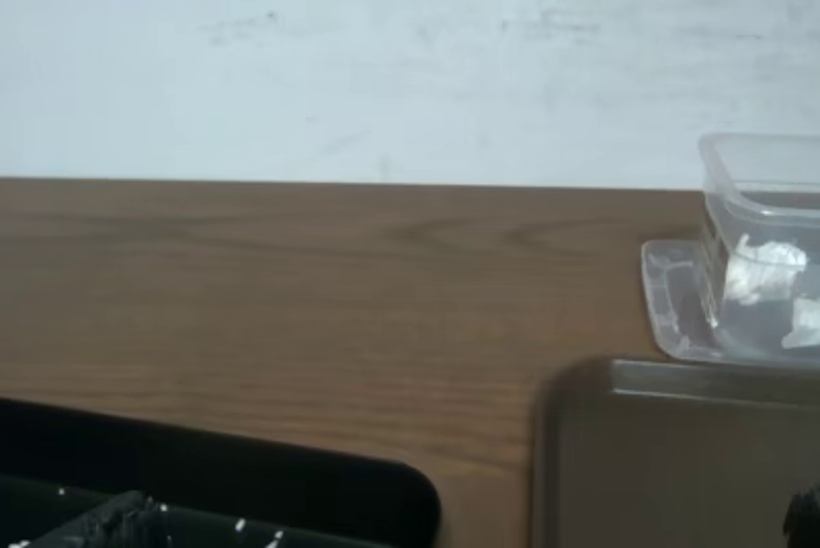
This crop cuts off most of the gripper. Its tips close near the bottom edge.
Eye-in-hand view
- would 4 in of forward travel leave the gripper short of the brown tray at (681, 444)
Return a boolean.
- true
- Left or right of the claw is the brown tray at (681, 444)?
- I'm going with right.
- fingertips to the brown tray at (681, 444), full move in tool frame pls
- Move 4.2 in to the right, 5.8 in down and 7.9 in forward.
